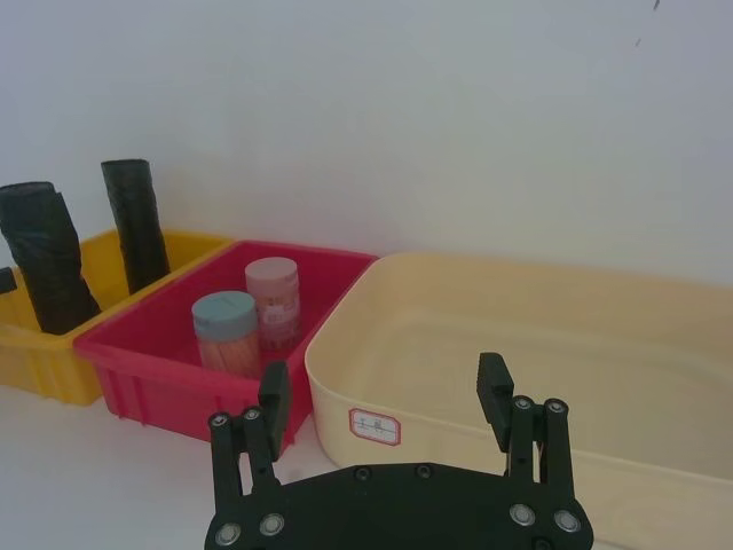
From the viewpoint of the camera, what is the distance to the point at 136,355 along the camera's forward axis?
0.319 meters

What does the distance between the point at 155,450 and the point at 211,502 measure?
0.067 m

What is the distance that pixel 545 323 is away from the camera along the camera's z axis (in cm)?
45.4

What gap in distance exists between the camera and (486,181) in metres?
0.442

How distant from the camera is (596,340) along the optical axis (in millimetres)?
440

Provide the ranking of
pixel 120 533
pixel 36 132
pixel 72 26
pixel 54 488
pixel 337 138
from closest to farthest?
pixel 120 533 → pixel 54 488 → pixel 337 138 → pixel 72 26 → pixel 36 132

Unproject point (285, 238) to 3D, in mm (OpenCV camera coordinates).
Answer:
(-98, -43, 537)

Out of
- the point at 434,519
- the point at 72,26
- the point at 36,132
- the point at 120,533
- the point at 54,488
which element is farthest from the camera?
the point at 36,132

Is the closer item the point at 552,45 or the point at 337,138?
the point at 552,45

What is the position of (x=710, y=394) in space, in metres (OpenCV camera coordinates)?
(0.291, 0.102, 0.378)

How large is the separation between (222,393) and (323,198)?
27.0 centimetres

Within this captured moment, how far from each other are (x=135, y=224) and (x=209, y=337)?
199 millimetres

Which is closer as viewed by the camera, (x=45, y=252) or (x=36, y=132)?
(x=45, y=252)

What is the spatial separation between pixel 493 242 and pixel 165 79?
406 millimetres

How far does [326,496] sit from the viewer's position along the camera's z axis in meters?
0.110

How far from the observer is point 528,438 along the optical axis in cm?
13.8

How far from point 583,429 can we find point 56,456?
0.395 m

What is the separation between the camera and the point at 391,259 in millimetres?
465

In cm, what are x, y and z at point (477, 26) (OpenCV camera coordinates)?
(9.5, -21.7, 39.0)

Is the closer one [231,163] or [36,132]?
[231,163]

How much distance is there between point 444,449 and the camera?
25.1 centimetres

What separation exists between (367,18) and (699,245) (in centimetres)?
36.9

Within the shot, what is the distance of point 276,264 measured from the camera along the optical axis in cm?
43.3
